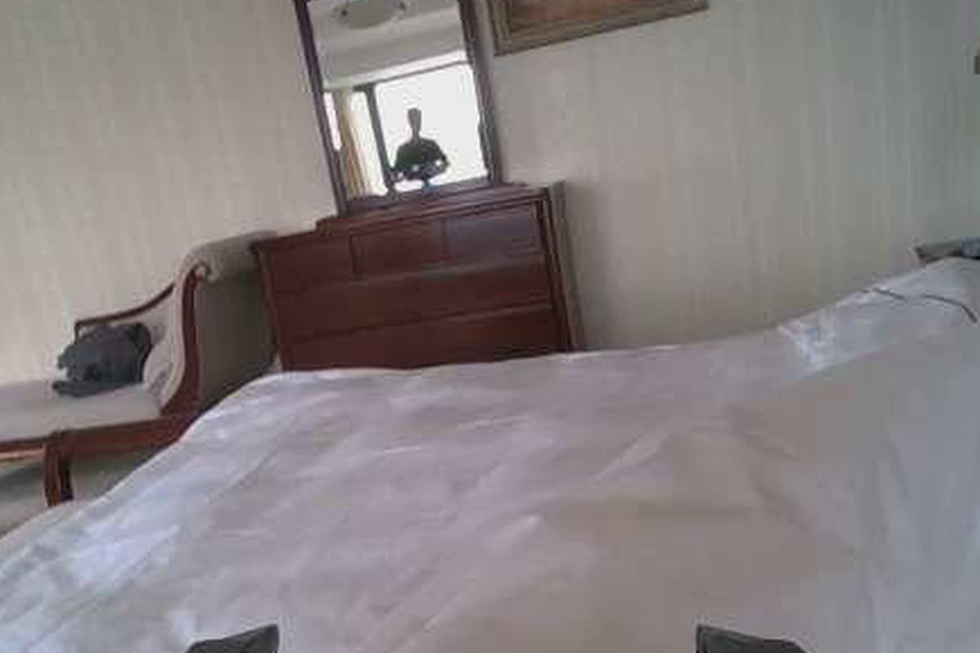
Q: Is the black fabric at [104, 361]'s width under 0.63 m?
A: yes
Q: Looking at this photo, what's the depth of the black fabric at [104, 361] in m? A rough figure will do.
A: ~3.6 m
